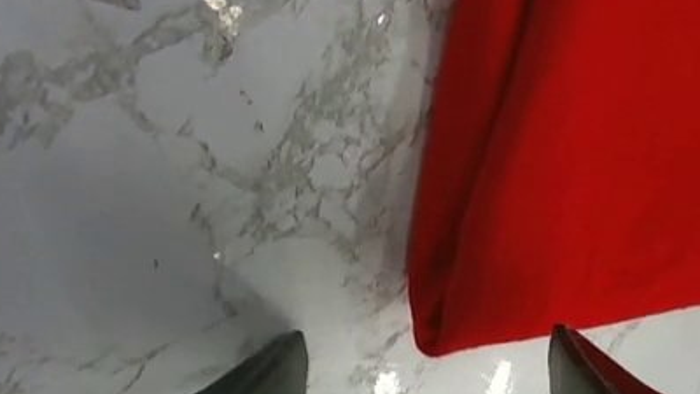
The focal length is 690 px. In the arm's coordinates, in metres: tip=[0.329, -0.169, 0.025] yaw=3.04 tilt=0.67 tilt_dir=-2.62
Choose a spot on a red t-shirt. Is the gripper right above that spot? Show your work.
Red t-shirt: pixel (448, 330)
Going straight down, the gripper lands at: (385, 312)
Error right in the picture ≈ 0.007 m
Error up in the picture ≈ 0.002 m
Picture right, in the arm's axes = (cos(yaw), sin(yaw)) = (cos(3.04), sin(3.04)) = (-0.995, 0.101)
Picture up, in the arm's axes = (-sin(yaw), cos(yaw)) = (-0.101, -0.995)
Move = error right × picture right + error up × picture up = 0.007 × (-0.995, 0.101) + 0.002 × (-0.101, -0.995) = (-0.007, -0.001) m
Goal = tip + move = (0.329, -0.169) + (-0.007, -0.001) = (0.322, -0.170) m
Length of the move = √((-0.007)² + (-0.001)²) = 0.007 m
Lined up (within 0.02 m)? 0.007 < 0.02, so yes
